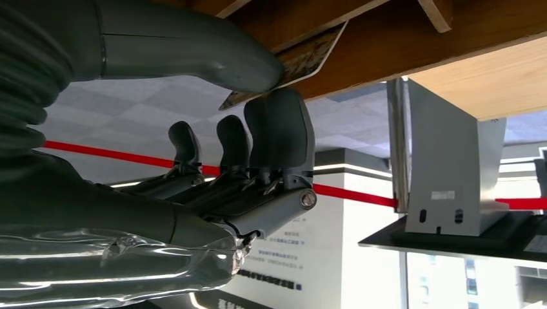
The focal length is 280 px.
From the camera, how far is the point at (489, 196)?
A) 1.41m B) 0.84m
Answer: B)
